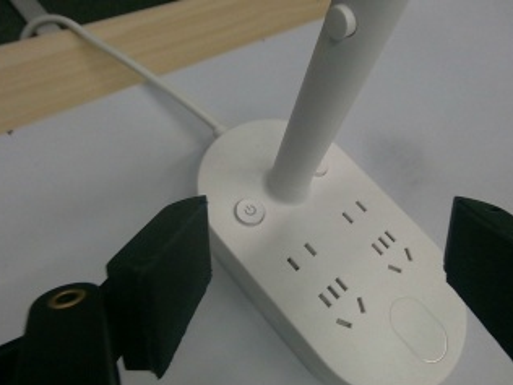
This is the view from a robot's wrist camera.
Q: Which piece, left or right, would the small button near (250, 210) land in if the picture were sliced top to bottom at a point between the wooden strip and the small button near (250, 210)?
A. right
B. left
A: A
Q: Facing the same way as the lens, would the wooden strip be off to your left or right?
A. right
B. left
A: B
